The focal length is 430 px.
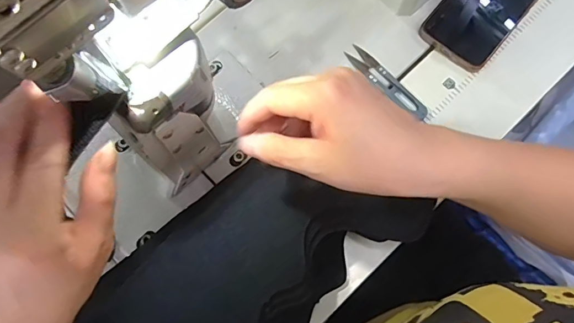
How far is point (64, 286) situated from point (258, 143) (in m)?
0.136

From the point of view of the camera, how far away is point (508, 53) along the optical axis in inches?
17.42

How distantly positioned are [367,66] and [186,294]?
27.9 centimetres

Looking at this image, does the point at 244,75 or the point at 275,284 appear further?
the point at 244,75

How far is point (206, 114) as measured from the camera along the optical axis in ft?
1.003

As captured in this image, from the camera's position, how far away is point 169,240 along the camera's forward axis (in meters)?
0.352

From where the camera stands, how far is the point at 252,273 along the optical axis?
0.341 metres

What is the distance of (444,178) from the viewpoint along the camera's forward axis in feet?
0.862

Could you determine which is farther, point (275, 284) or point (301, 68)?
point (301, 68)

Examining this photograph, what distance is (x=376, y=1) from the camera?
0.460m

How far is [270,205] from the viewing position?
35.1cm

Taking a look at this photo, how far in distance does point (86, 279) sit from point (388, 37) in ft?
1.185

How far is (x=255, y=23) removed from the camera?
17.39 inches

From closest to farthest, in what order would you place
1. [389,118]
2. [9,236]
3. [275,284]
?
1. [9,236]
2. [389,118]
3. [275,284]

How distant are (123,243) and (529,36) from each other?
0.453m

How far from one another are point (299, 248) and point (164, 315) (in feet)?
0.379

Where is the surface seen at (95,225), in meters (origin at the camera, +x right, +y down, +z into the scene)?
(-0.105, 0.035, 0.238)

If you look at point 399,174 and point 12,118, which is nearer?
point 12,118

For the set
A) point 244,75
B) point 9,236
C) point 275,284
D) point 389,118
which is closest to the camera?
point 9,236

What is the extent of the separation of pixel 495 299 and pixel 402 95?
24.3cm

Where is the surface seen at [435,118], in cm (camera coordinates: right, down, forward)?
(14.8, -4.2, 42.8)

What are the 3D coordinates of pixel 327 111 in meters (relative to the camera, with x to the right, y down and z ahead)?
(0.024, -0.030, 0.254)

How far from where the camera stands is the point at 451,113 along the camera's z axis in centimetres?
42.6
